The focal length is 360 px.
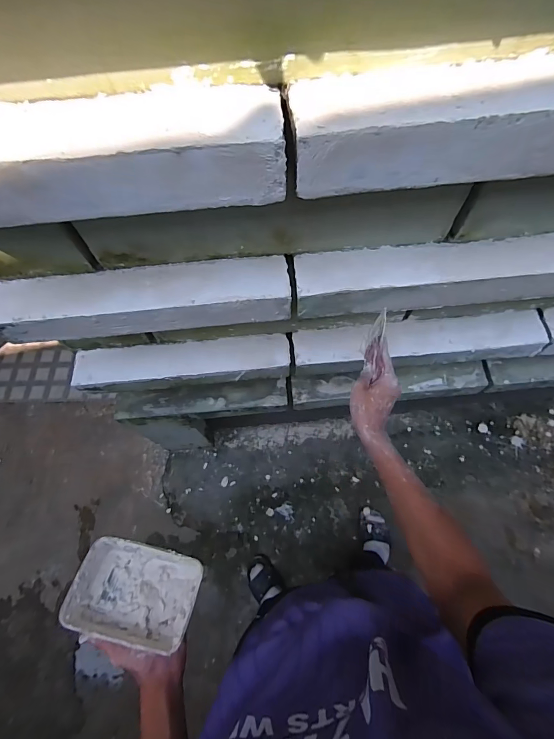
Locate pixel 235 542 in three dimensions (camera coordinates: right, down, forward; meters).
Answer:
(-0.165, 0.682, 1.432)

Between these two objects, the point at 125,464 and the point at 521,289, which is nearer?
the point at 521,289

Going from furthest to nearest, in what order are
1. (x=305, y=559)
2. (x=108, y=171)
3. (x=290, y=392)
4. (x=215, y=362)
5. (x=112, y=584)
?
(x=305, y=559) → (x=290, y=392) → (x=215, y=362) → (x=112, y=584) → (x=108, y=171)

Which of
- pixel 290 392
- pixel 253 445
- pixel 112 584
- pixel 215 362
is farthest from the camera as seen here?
pixel 253 445

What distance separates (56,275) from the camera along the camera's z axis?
0.65 meters

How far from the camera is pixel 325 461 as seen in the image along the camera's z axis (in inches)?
60.32

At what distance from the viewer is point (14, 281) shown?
25.08 inches

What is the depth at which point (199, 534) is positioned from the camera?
1.44m

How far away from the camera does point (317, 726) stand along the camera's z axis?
1.067ft

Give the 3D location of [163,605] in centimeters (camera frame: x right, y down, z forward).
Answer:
(-16.1, 33.5, 51.4)

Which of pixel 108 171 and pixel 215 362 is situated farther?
pixel 215 362

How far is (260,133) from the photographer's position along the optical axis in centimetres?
36.0

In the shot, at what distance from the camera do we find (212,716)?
0.41 m

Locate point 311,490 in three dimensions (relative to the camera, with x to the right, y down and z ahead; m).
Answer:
(0.142, 0.498, 1.500)

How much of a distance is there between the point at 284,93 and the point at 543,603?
169.9 centimetres

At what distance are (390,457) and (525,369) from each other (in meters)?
0.87

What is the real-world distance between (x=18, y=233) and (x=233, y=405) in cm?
71.0

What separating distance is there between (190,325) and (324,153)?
0.39m

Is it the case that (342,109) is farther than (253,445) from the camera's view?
No

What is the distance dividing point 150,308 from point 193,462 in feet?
3.41

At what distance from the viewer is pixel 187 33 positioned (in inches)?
13.76

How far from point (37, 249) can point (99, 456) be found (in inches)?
48.35

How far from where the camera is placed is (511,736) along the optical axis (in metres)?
0.20
